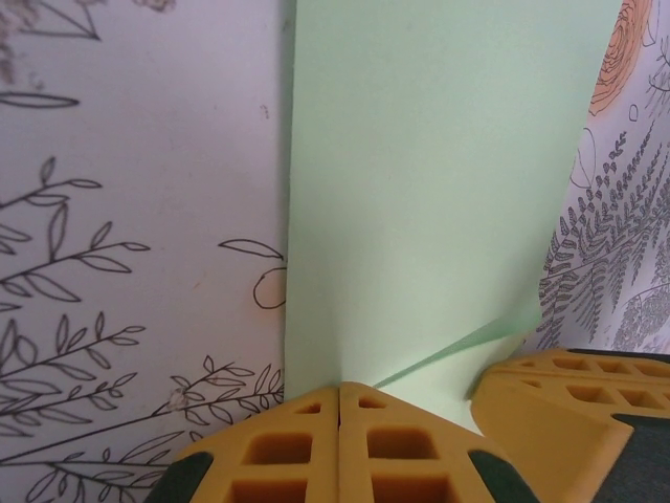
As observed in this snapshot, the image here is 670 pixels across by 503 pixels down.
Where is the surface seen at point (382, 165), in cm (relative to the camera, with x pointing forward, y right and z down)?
(7.7, 1.0, -1.6)

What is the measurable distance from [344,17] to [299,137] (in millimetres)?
19

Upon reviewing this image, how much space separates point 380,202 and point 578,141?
7.7cm

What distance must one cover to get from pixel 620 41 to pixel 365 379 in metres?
0.115

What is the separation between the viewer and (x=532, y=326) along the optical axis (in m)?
0.146

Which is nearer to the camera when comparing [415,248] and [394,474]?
[394,474]

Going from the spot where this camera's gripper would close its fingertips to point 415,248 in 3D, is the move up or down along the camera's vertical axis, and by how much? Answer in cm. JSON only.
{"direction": "up", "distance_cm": 3.5}

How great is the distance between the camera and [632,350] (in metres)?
0.255

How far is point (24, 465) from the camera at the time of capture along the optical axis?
0.190ft

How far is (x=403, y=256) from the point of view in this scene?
0.295ft

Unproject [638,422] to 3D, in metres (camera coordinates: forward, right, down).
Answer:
(0.098, 0.074, 0.041)

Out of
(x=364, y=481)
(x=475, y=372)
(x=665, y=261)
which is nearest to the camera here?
(x=364, y=481)

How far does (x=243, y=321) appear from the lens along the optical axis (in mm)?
71

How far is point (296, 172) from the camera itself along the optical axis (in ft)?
0.220

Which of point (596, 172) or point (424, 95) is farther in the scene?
point (596, 172)

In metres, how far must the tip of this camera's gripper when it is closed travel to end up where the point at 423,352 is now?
0.028

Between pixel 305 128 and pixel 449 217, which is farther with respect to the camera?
pixel 449 217

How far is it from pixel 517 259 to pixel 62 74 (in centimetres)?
11.7

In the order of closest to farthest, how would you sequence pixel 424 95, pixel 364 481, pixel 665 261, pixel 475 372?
pixel 364 481
pixel 424 95
pixel 475 372
pixel 665 261

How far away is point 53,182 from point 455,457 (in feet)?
0.215

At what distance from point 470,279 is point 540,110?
0.150 ft

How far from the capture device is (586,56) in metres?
0.105

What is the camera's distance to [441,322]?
0.108m

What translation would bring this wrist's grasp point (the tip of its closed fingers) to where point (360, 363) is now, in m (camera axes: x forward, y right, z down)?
(0.000, 0.005, -0.010)

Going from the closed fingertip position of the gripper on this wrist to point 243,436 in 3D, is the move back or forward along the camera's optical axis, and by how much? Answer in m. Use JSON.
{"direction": "back", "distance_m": 0.024}

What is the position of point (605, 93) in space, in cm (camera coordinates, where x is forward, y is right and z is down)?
(11.8, 8.0, -4.6)

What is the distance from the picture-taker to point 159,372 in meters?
0.065
